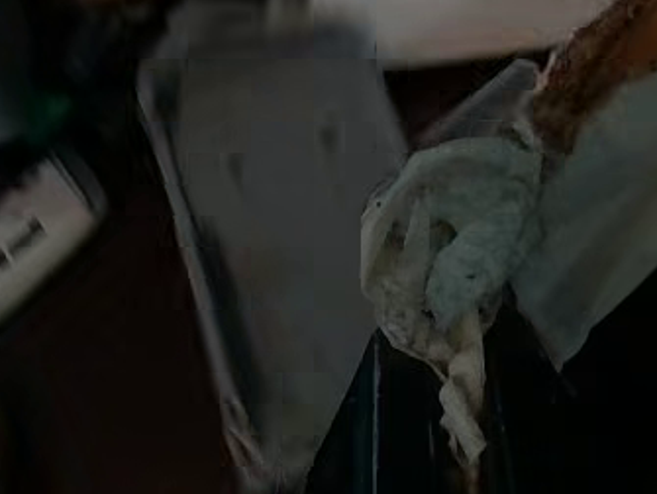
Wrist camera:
please estimate depth for pixel (454, 406)
Give it in metres. Answer in JSON.
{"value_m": 0.077}
Looking at this photo, is pixel (444, 4) or pixel (450, 445) farther from where the picture was taken? Answer in JSON.
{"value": "pixel (444, 4)"}
Which object has the greater depth, pixel (165, 12) or pixel (399, 232)? Answer in JSON.
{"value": "pixel (165, 12)"}
Pixel (597, 189) — depth, in metres? Answer in JSON.
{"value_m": 0.097}
What depth would a depth sensor at the camera report for pixel (606, 175), in metres? Answer in JSON.
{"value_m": 0.097}
